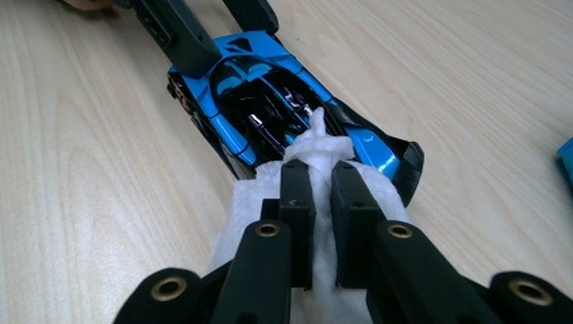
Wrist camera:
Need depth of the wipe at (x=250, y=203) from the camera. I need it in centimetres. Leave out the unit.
9.7
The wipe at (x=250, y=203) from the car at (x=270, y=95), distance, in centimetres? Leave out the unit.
8.4
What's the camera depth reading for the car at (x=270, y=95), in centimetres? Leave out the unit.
16.4
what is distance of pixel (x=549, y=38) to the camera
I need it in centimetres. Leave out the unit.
27.5
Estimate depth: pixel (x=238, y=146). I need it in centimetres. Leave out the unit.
15.1
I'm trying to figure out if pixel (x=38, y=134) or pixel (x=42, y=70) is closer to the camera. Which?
pixel (x=38, y=134)
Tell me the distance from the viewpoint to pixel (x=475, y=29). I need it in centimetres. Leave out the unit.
26.9
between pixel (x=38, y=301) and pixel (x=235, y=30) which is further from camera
pixel (x=235, y=30)
